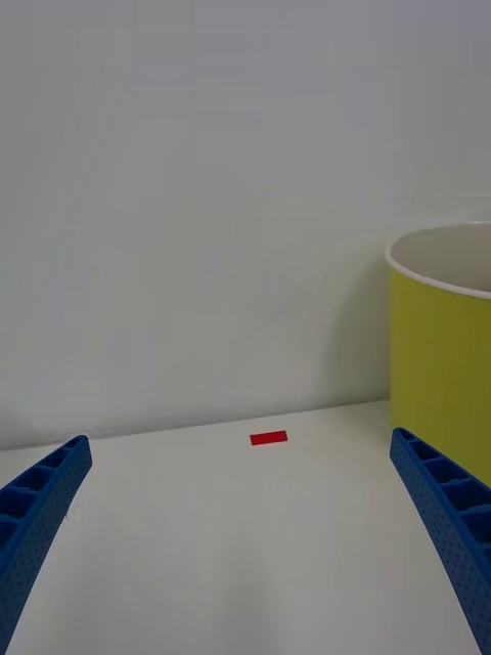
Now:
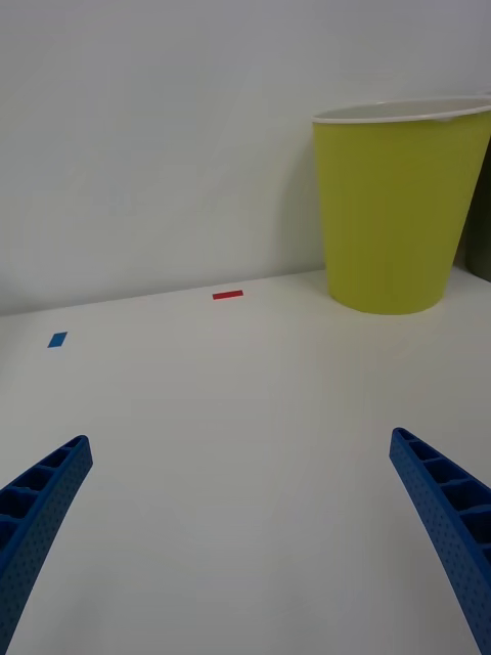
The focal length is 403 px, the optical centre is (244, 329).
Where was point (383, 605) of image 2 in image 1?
out of view
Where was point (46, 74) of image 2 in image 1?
[62, 194]
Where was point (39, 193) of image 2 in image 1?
[48, 321]
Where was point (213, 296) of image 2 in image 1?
[250, 437]
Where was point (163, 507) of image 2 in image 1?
out of view
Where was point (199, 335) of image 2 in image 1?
[239, 512]
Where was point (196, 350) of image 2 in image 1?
[238, 544]
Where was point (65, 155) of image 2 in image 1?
[81, 280]
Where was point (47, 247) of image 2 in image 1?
[55, 377]
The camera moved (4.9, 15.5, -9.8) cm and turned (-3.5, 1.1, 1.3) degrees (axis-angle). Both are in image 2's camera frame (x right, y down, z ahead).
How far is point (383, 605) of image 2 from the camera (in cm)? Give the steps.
In image 1: out of view, so can't triangulate
Depth ≈ 23.3 cm
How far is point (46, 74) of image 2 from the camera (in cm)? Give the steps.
In image 1: (62, 194)
Lens distortion: small
Without the rotation = (62, 194) rotated by (3.5, -1.1, -1.3) degrees = (45, 169)
Parallax in y = 169 - 74 = 95 px
Pixels from centre = 169 - 329 = -160 px
Depth = (focal length · move down - pixels from centre · move ahead) / parallax = (403 · 15.5 - (-160) · (-9.8)) / 95 = (6246.5 - 1568) / 95 = 4678.5 / 95 = 49.2 cm
